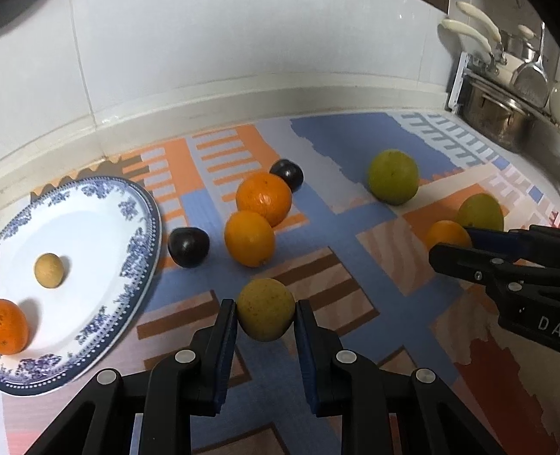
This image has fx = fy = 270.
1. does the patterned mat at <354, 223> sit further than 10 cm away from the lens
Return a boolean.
True
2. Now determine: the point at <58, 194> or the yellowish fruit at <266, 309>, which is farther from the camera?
The point at <58, 194>.
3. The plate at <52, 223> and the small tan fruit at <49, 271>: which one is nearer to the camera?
The small tan fruit.
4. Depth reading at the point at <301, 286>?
16.4 cm.
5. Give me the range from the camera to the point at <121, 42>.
20.4 cm.
